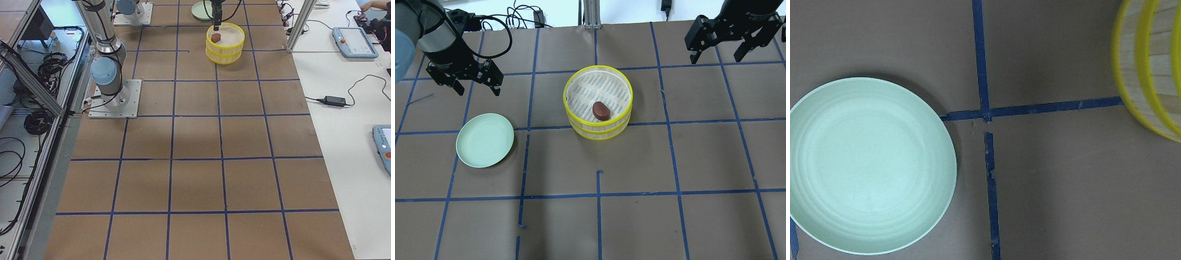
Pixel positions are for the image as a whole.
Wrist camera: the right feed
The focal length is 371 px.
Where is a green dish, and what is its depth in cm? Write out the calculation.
Pixel: (864, 166)
Edges: (824, 244), (903, 88)
Size in the image = √((903 − 824)² + (244 − 88)²) = 175 px
Real size ≈ 20.0 cm
Depth = focal length × real size / size in the image = 371 × 20.0 / 175 = 42.4 cm
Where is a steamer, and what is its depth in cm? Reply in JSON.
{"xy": [1162, 54], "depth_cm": 31.2}
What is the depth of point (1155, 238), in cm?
45.3
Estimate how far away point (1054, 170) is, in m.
0.436
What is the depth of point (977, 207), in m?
0.443
